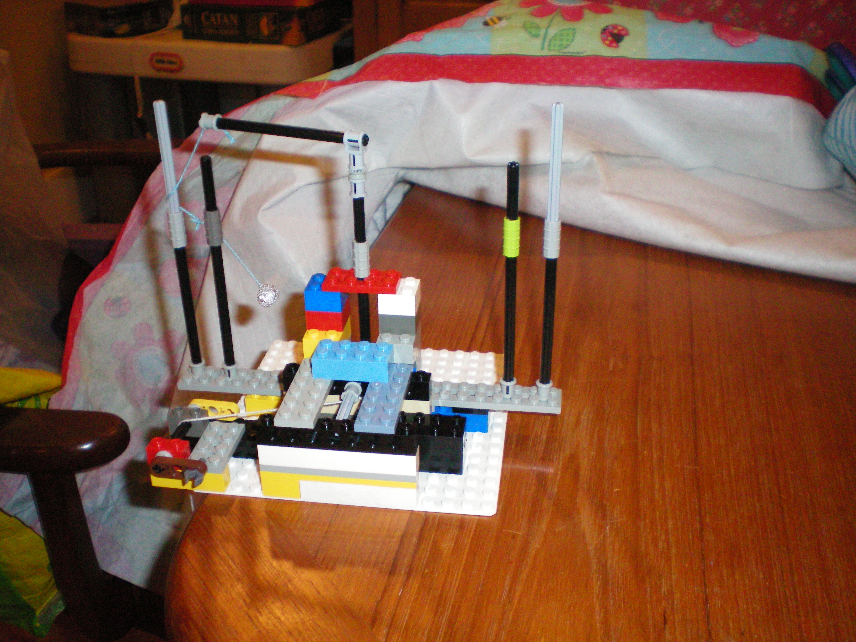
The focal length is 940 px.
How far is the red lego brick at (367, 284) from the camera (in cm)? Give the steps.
Opposite edges: (323, 279), (398, 282)
Actual size ~ 3.2 cm
Size in the image = sqrt((398 - 323)**2 + (282 - 279)**2) = 75 px
Depth = focal length * actual size / size in the image = 940 * 3.2 / 75 = 40.1 cm
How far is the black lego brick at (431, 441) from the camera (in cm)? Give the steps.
Opposite edges: (395, 433), (464, 433)
Actual size ~ 2.9 cm
Size in the image = 464 - 395 = 69 px
Depth = focal length * actual size / size in the image = 940 * 2.9 / 69 = 39.5 cm
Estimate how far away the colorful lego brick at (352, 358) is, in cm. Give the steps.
Opposite edges: (310, 358), (388, 362)
Actual size ~ 3.3 cm
Size in the image = sqrt((388 - 310)**2 + (362 - 358)**2) = 78 px
Depth = focal length * actual size / size in the image = 940 * 3.3 / 78 = 39.8 cm
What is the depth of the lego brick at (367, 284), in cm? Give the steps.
Opposite edges: (324, 278), (399, 282)
Actual size ~ 3.2 cm
Size in the image = sqrt((399 - 324)**2 + (282 - 278)**2) = 75 px
Depth = focal length * actual size / size in the image = 940 * 3.2 / 75 = 40.1 cm
